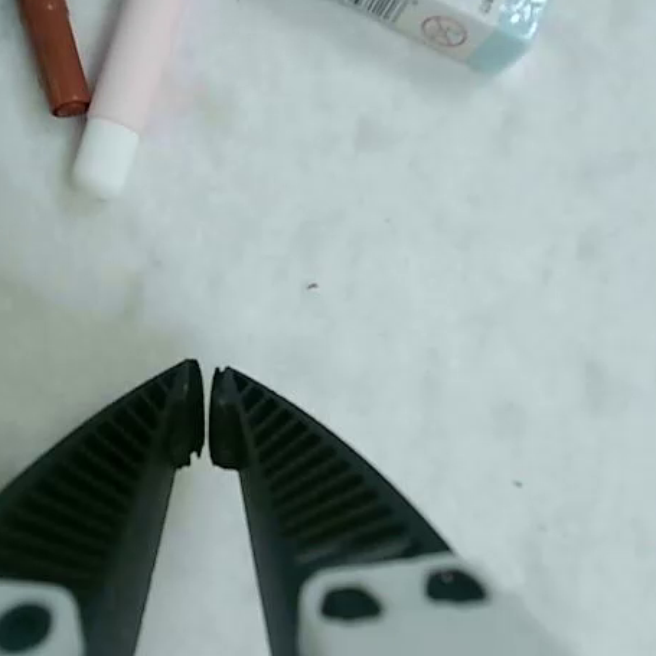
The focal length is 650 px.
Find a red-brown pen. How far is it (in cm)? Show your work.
Position in the image: (49, 36)
Edge pixels: (29, 44), (72, 32)
Span in pixels = sqrt((72 - 29)^2 + (44 - 32)^2) = 45 px
Real span: about 1.2 cm
Distance from the camera = focal length * real span / span in pixels = 650 * 1.2 / 45 = 17.3 cm
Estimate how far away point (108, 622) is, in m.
0.08
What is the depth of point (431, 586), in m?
0.08
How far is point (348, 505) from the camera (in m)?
0.10
